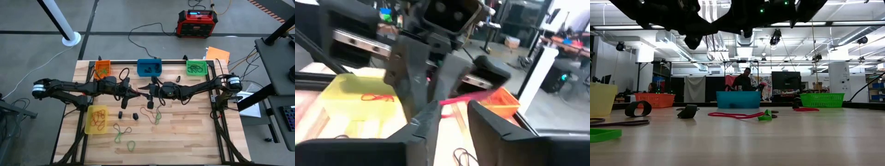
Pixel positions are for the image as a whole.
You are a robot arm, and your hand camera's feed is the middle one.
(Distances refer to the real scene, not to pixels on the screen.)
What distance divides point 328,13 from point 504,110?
0.475 meters

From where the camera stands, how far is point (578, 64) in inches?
105.47

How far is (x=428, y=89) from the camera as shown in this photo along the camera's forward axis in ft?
0.474

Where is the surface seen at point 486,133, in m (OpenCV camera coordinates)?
(0.022, 0.025, 0.074)

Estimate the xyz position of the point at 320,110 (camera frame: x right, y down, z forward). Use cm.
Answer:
(-30.6, 7.5, 37.8)

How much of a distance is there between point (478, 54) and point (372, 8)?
402.4 cm

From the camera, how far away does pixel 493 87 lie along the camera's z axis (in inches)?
7.10

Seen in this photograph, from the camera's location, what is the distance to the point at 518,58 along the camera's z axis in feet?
12.754

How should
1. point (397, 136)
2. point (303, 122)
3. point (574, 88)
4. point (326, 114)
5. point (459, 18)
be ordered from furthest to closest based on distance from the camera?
point (574, 88)
point (326, 114)
point (303, 122)
point (459, 18)
point (397, 136)

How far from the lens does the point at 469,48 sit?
4.197m

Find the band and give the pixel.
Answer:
(472,97)

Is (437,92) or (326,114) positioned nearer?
(437,92)

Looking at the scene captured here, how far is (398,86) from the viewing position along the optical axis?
5.56 inches

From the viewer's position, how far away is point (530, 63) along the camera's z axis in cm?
356.0

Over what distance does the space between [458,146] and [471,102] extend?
0.298m

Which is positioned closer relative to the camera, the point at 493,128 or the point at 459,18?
the point at 493,128

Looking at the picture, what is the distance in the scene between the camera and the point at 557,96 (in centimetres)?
265.4
